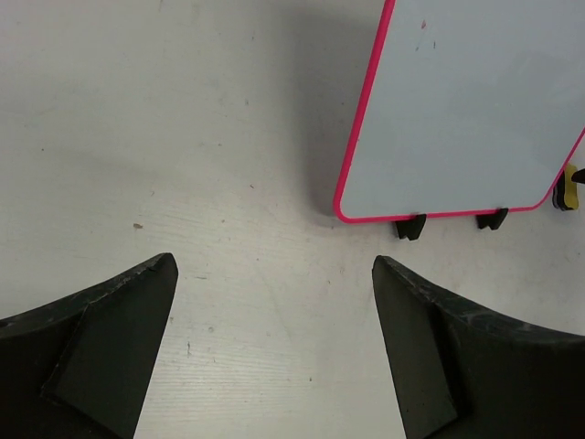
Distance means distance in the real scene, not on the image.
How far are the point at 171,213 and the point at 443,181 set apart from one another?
0.27m

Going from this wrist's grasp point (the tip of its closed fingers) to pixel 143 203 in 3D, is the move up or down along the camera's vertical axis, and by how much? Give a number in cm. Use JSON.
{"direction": "up", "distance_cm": 3.3}

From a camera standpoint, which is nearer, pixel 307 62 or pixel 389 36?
pixel 389 36

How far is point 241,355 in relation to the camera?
313 millimetres

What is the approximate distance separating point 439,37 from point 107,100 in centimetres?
27.2

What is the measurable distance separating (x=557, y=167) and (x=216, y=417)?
495 mm

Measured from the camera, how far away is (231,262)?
1.045 ft

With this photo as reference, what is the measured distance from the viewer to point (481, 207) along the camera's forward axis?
1.394 ft

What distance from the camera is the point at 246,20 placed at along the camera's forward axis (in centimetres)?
35.1

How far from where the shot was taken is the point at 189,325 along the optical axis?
0.30 meters

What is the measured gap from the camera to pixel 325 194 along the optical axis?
370mm

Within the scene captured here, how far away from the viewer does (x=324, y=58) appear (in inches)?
15.28

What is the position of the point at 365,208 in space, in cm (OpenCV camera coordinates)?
(7.6, -1.3, 34.6)

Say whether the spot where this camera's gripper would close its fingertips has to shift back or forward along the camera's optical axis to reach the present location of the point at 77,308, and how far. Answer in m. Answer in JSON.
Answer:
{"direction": "back", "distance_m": 0.062}

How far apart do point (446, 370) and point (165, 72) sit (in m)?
0.32

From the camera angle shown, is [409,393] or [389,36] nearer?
[409,393]

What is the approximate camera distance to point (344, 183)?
0.32 metres

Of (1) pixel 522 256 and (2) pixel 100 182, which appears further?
(1) pixel 522 256

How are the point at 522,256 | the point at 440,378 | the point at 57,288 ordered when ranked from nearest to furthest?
the point at 440,378 < the point at 57,288 < the point at 522,256

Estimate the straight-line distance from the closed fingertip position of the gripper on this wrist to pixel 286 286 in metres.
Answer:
0.20

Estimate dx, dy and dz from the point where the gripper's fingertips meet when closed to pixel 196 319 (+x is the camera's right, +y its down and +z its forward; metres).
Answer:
(-0.070, 0.064, 0.150)

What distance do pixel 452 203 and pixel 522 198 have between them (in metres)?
0.14

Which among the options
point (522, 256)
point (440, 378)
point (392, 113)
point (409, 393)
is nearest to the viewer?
point (440, 378)

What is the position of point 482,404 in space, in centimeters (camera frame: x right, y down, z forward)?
(3.7, 3.4, 6.7)

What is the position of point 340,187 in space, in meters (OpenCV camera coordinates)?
(0.049, -0.032, 0.323)

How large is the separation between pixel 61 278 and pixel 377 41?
0.961 feet

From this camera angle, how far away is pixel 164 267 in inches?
5.44
